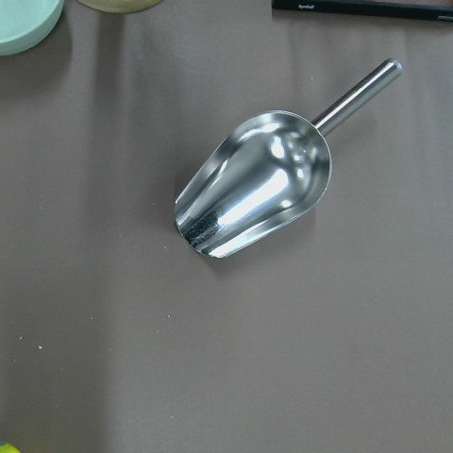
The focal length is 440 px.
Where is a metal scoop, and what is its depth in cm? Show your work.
Pixel: (267, 174)
Edges: (193, 247), (356, 85)
Size in pixels = sqrt((356 - 193)^2 + (247 - 85)^2) = 230 px
True size ≈ 20.3 cm
Depth = focal length * true size / size in pixels = 440 * 20.3 / 230 = 38.8 cm
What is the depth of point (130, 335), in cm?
39.4
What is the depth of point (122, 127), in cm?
42.4
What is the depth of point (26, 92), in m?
0.427
